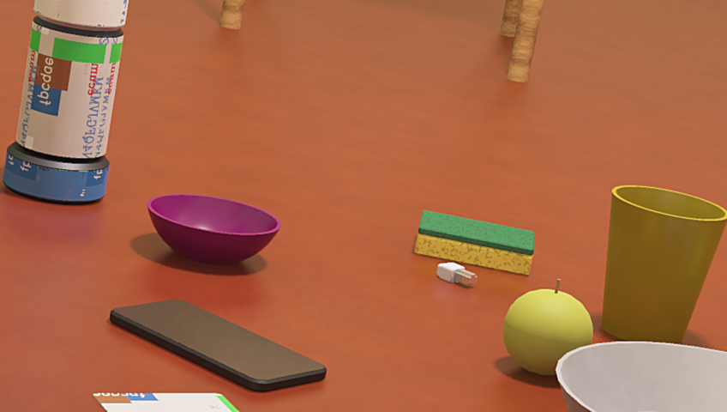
what is distance of the phone seen at 219,345 to the camera
Roughly is fine. Don't use digits.
Answer: One hundred thirty-four centimetres.
Looking at this photo, what's the depth of the sponge seen at 475,243? Roughly is fine. Don't use digits.
Answer: One hundred sixty-eight centimetres.
How far away does the can seen at 54,178 sit from the point where this was shot? Roughly is fine. Don't use digits.
Answer: One hundred sixty-three centimetres.
What distance separates the spot at 639,401 from the camera? Roughly is fine. Don't use digits.
Answer: One hundred thirty-eight centimetres.
Is the spot at 201,299 further back in the scene than the spot at 403,129?
Answer: Nope.
Along the viewing direction, how far away is the spot at 645,399? Roughly is fine. Don't use digits.
Answer: One hundred thirty-nine centimetres.
At what distance from the camera does the spot at 256,331 appear? Roughly is fine. Don't use digits.
Answer: One hundred forty-one centimetres.
